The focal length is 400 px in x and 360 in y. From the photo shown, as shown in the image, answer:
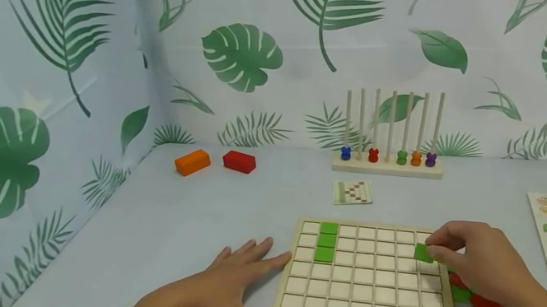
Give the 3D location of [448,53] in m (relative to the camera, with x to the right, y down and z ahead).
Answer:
(0.293, -0.187, 0.633)

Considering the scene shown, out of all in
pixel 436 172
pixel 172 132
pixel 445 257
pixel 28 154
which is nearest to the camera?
pixel 445 257

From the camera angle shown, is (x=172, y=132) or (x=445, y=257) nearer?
(x=445, y=257)

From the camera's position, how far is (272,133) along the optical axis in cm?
83.5

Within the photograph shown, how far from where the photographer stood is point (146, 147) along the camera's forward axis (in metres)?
0.86

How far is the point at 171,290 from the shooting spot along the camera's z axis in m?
0.48

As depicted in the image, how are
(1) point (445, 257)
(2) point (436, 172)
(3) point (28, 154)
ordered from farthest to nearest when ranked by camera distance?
(2) point (436, 172)
(3) point (28, 154)
(1) point (445, 257)

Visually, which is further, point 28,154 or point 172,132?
point 172,132

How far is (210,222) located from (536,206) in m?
0.54

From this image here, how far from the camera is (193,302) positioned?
0.47 m

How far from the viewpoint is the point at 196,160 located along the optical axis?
79.2cm

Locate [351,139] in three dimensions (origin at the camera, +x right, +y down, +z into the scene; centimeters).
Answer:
(15.1, -3.0, 76.3)

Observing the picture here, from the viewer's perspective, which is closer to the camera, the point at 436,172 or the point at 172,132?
the point at 436,172

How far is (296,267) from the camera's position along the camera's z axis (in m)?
0.56

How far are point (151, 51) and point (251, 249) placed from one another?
0.45 meters

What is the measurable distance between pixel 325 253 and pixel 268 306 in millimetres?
117

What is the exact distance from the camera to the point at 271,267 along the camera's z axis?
1.806 feet

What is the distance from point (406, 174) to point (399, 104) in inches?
5.84

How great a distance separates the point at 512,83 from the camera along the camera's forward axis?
649 millimetres

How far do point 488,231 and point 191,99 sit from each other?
0.59 meters

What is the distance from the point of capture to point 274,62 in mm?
722

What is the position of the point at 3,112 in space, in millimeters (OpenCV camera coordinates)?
(-291, -50, 466)

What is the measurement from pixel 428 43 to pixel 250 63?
0.32 meters
